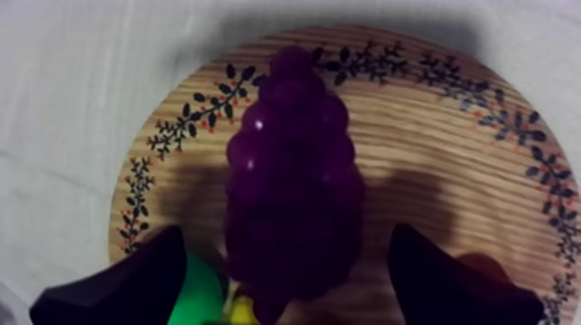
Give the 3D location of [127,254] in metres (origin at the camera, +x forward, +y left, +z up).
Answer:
(0.200, 0.116, -0.061)

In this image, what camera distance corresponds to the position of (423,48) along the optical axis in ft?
0.487

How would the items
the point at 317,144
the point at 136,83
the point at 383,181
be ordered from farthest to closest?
the point at 136,83 → the point at 383,181 → the point at 317,144

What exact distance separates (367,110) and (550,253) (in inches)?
5.24

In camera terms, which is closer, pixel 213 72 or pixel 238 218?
pixel 238 218

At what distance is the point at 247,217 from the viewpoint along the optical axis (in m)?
0.135

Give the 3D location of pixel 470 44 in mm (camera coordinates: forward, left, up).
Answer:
(153, -90, 63)

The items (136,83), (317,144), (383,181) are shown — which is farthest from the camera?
(136,83)

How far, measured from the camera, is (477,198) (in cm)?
15.6

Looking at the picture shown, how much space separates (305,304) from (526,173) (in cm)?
14.2

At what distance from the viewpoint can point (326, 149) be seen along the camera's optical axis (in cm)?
13.4

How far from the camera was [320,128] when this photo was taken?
135mm

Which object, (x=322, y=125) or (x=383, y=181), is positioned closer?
(x=322, y=125)

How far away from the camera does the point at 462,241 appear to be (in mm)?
163

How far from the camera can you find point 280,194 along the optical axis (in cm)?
13.2

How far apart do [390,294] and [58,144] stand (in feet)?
0.847

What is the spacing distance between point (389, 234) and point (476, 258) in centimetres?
5.3

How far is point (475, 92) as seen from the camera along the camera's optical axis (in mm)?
146

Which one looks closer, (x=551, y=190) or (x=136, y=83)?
(x=551, y=190)

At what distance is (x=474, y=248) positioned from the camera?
6.37 inches

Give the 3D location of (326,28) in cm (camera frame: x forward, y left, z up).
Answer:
(15.7, -1.3, 6.7)

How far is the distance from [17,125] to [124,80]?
0.479 ft

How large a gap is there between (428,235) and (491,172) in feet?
0.154
